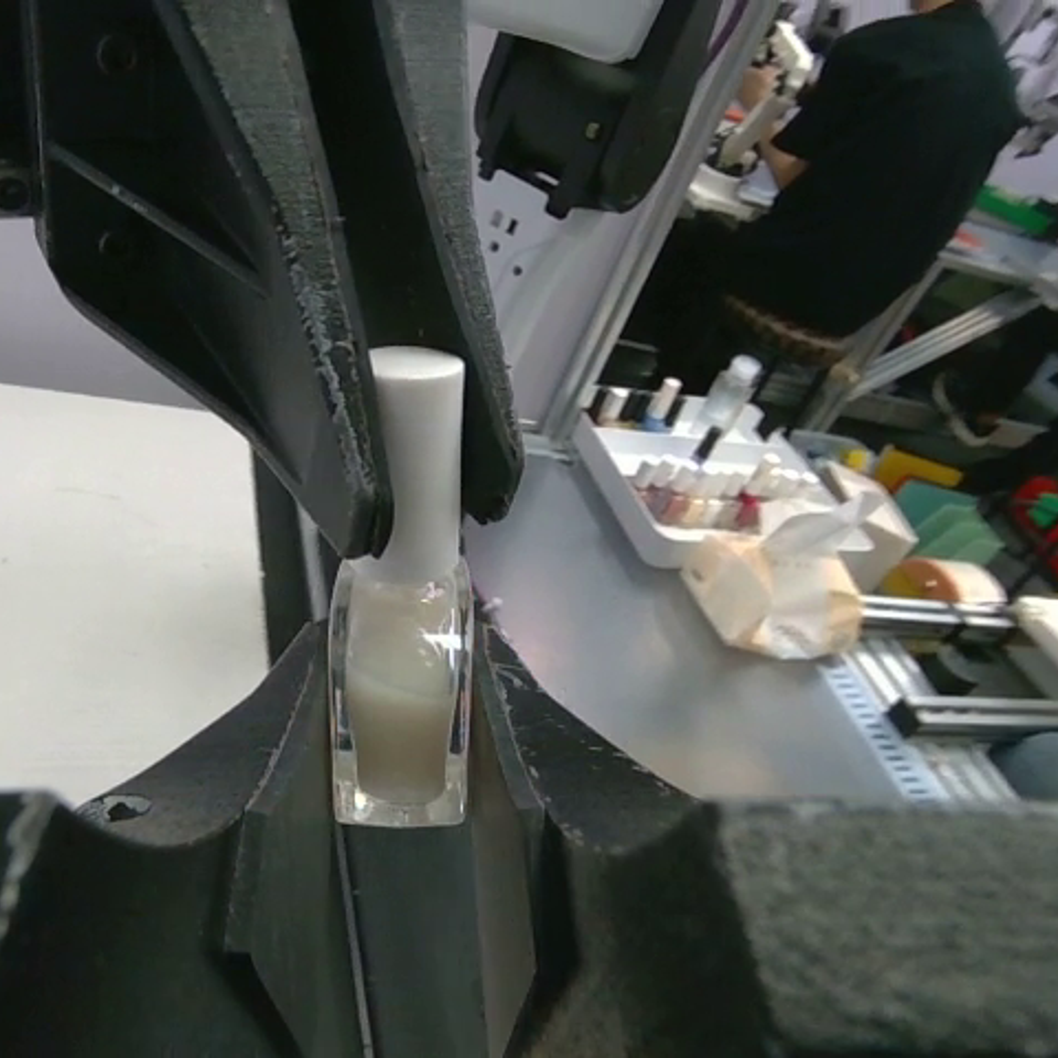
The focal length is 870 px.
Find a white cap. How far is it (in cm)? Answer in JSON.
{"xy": [419, 384], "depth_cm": 11.0}
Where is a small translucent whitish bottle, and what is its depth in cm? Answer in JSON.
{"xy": [400, 611], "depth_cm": 12.0}
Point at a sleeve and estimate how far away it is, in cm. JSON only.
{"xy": [827, 115], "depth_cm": 171.5}
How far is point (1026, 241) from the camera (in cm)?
270.5
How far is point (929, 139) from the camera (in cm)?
163.2
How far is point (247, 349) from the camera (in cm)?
12.7
